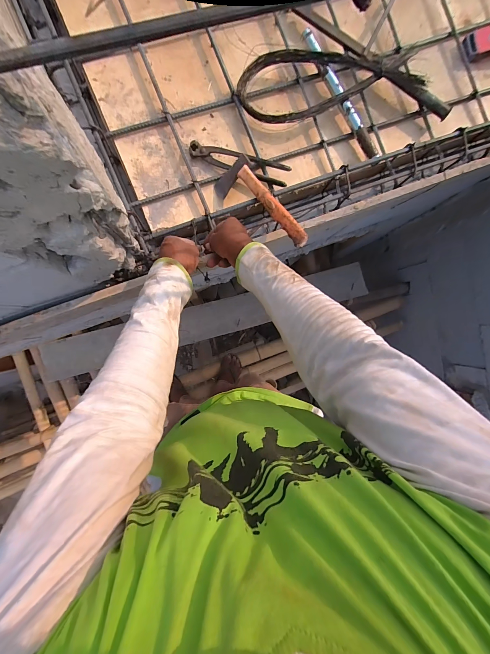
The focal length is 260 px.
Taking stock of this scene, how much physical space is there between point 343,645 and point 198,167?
0.722 meters

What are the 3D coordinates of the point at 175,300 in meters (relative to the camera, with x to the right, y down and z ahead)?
(-0.102, -0.039, 0.387)

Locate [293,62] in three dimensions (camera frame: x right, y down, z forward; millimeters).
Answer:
(110, -596, 597)

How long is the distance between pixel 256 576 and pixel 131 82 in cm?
85.6

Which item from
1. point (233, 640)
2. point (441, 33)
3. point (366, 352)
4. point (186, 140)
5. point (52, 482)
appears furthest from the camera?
point (441, 33)

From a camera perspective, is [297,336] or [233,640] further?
[297,336]

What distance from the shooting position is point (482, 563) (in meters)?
0.126

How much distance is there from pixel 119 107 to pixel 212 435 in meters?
0.715

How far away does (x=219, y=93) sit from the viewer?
0.614 meters

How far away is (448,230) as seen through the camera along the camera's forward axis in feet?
3.821

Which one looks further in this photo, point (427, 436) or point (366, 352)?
point (366, 352)

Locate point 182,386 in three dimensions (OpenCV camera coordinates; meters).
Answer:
(-0.308, 0.295, 1.312)

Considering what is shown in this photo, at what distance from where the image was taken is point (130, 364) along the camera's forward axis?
0.312m

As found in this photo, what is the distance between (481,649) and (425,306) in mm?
1570

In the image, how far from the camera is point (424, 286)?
1381 mm

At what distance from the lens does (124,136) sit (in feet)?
1.922

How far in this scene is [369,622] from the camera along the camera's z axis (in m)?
0.118

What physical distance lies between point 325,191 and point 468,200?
2.544 feet

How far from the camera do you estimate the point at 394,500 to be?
16.7 cm

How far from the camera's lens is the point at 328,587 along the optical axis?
0.438ft

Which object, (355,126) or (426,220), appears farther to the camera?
(426,220)

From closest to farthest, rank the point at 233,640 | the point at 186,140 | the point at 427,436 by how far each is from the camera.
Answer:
the point at 233,640 → the point at 427,436 → the point at 186,140

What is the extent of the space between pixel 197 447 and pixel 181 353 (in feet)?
3.341
